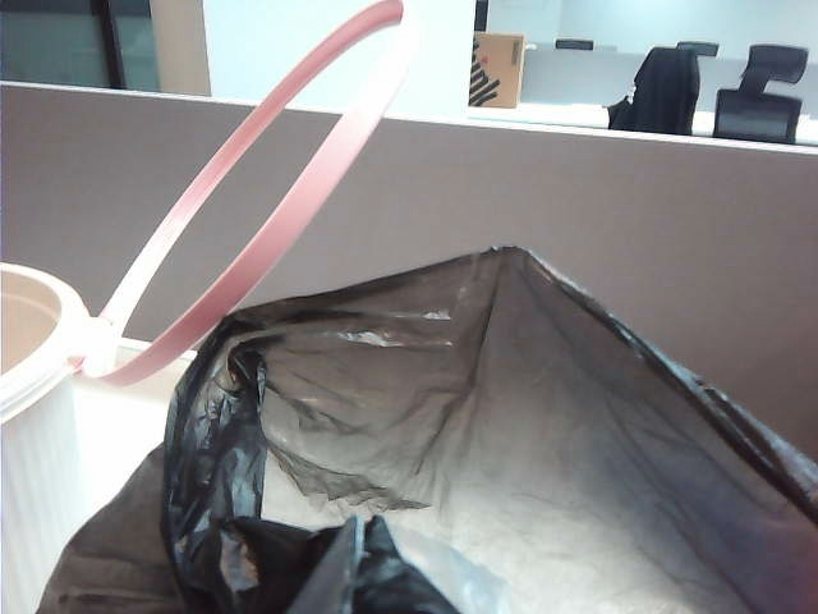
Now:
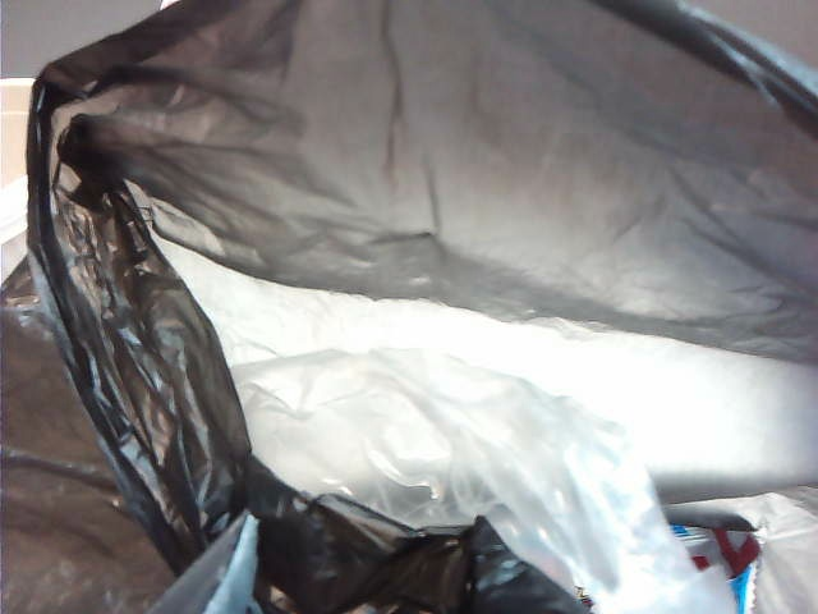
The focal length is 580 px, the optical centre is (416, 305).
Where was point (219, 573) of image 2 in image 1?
on the gripper
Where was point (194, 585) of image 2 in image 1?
on the gripper
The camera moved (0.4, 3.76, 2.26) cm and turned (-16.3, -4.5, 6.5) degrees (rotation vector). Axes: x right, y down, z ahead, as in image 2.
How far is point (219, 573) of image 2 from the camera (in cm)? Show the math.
Match in image 1: it moves with the camera, so can't triangulate
Estimated depth ≈ 8.1 cm
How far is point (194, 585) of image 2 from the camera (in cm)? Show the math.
Match in image 1: it moves with the camera, so can't triangulate
Estimated depth ≈ 7.8 cm
